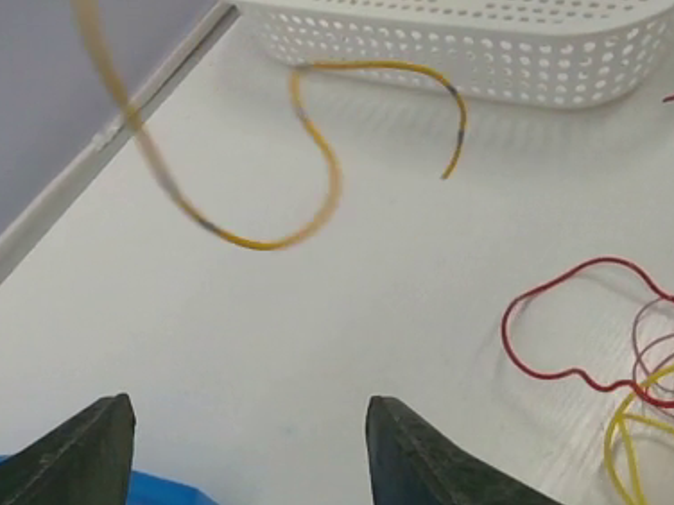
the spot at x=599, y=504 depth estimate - 13.4 inches
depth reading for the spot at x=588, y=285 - 16.1 inches
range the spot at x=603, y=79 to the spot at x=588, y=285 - 5.1 inches
